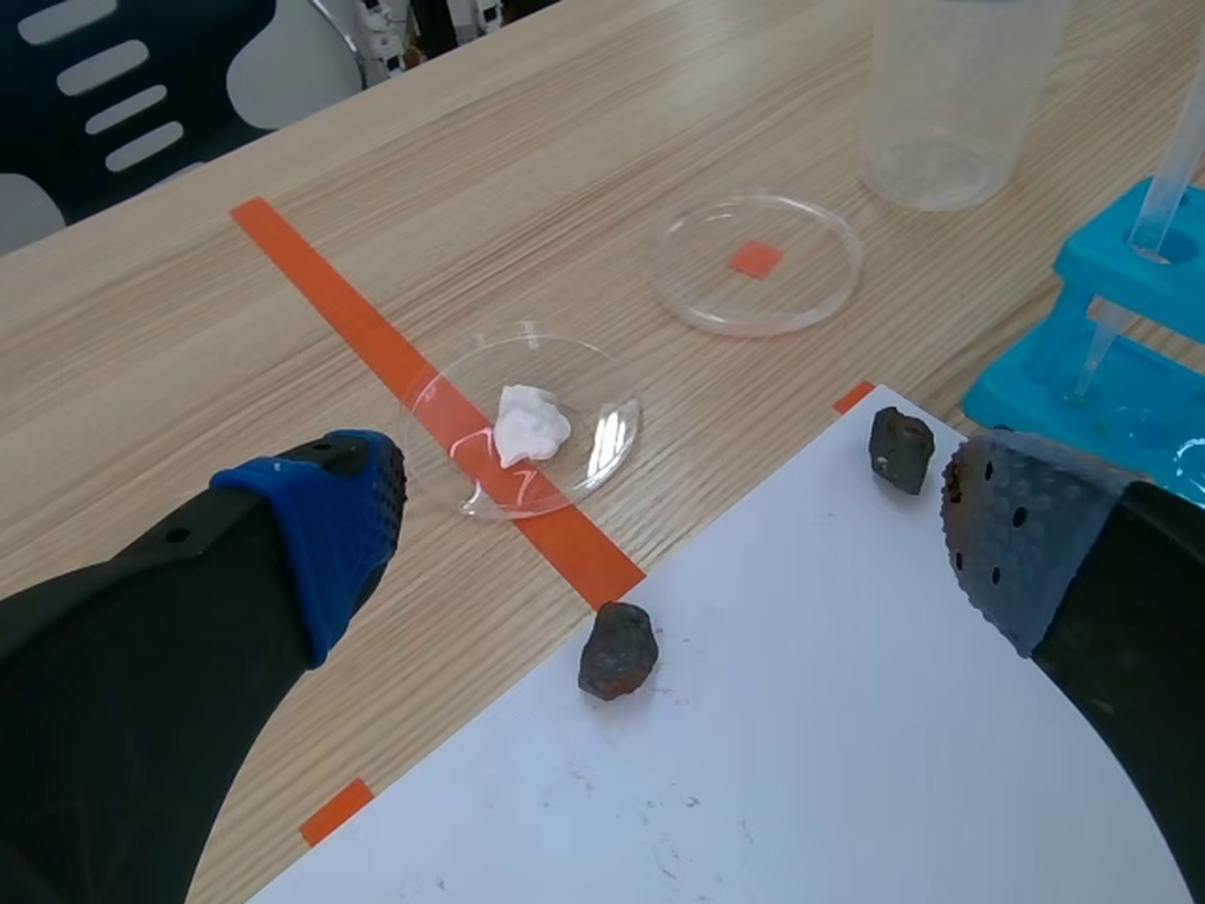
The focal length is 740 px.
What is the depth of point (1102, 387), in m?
0.246
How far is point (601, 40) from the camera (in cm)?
47.7
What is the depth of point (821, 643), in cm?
21.6
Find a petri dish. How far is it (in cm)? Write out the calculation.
Location: (759, 262)
Edge pixels: (648, 262), (861, 262)
Span in pixels = 861 - 648 = 213 px
Real span ~ 9.2 cm
Distance = focal length * real span / span in pixels = 740 * 9.2 / 213 = 32.0 cm
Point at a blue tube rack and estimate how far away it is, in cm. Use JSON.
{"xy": [1140, 419], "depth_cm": 23.6}
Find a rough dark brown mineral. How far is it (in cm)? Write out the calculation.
Location: (622, 648)
Edge pixels: (602, 697), (637, 609)
Span in pixels = sqrt((637 - 602)**2 + (697 - 609)**2) = 95 px
Real span ~ 2.6 cm
Distance = focal length * real span / span in pixels = 740 * 2.6 / 95 = 20.3 cm
